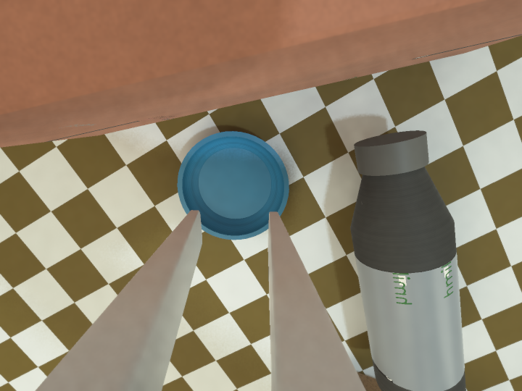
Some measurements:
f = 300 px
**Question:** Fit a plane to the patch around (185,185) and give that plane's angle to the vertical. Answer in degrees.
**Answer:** 33

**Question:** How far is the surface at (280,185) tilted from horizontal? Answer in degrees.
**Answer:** 55

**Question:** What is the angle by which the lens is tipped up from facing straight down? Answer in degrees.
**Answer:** 15

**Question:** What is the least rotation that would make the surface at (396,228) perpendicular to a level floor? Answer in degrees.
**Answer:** 60

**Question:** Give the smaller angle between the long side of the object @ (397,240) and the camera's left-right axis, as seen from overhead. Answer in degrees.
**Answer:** 77

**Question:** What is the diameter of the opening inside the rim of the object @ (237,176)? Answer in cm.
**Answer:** 5.3

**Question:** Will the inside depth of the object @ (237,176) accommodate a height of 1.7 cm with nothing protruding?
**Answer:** Nope.

